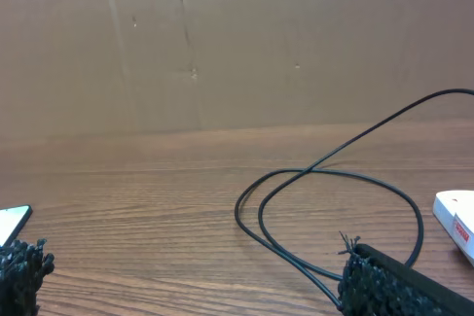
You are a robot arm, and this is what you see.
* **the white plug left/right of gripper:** right
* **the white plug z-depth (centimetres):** 27.7
